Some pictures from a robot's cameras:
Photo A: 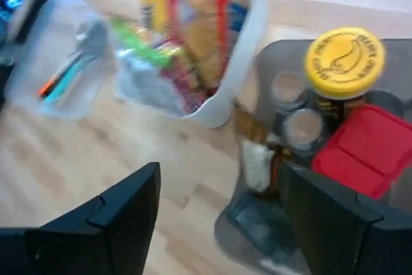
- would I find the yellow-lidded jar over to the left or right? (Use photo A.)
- right
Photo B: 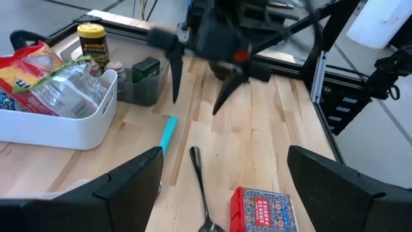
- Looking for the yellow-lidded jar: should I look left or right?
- left
